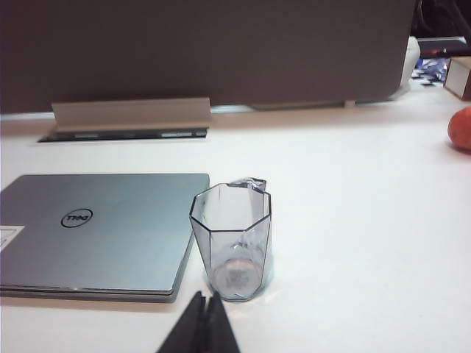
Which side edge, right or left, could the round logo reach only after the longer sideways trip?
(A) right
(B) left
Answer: (A) right
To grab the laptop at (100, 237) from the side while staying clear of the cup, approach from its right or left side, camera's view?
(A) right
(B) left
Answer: (B) left
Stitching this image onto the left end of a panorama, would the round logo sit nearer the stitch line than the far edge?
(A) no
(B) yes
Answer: (A) no
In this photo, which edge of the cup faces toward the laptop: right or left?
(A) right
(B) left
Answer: (B) left
